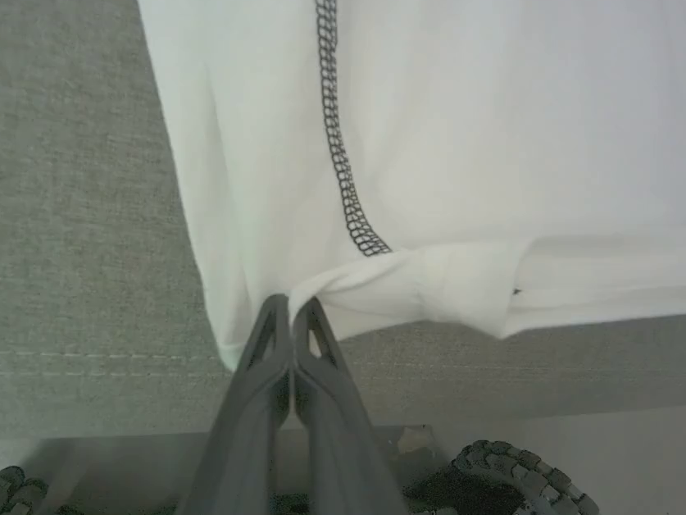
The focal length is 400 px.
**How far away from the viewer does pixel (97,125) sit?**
97 millimetres.

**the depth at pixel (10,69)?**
91 millimetres.

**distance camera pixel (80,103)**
97 millimetres.

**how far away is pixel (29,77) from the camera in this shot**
93 millimetres.

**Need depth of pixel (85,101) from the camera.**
98 millimetres.

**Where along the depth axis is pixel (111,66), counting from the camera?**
103 millimetres.

